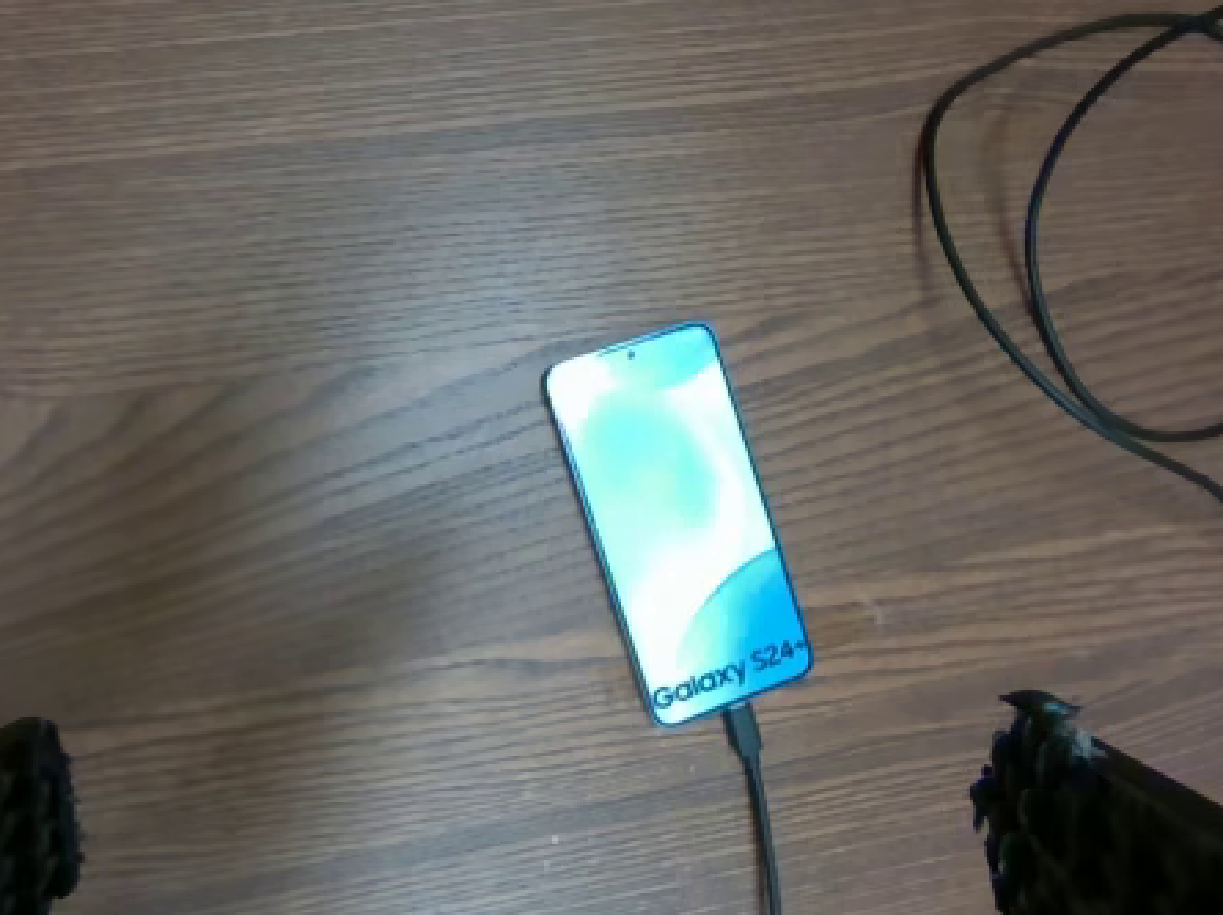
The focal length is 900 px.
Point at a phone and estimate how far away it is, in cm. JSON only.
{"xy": [644, 410], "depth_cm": 36.9}
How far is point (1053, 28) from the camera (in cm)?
41.6
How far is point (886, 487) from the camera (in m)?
0.40
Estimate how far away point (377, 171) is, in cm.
36.0
